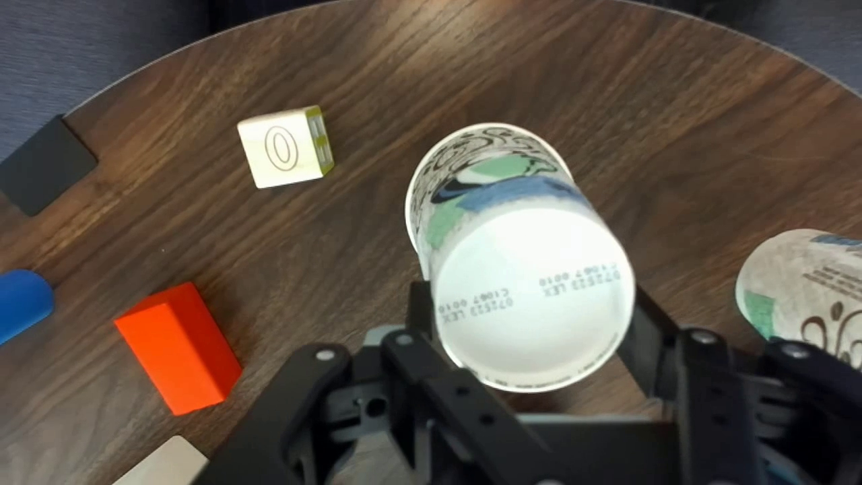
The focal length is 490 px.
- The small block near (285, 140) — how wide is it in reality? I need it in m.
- 0.037 m
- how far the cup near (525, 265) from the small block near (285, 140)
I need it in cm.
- 12.4 cm
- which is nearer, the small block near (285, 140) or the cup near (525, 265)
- the cup
